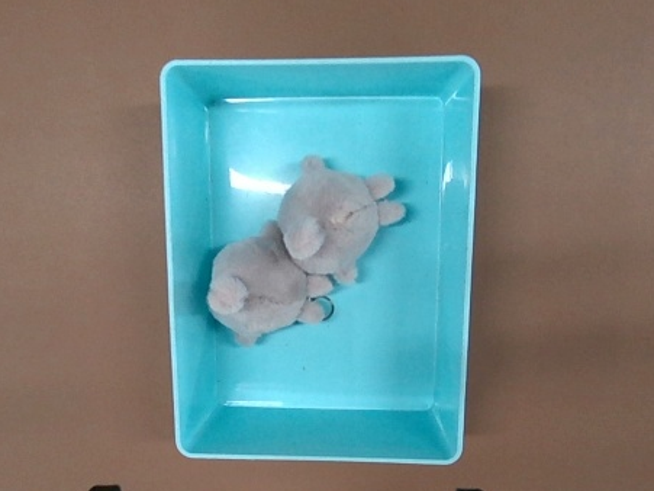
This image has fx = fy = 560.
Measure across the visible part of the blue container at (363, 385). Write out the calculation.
True size ≈ 32.3 cm
Edge pixels: (320, 60), (320, 459)
Size in pixels = 459 - 60 = 399 px
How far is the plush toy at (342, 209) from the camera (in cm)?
47.9
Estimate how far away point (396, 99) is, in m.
0.516
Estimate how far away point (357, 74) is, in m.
0.451
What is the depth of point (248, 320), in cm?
49.3
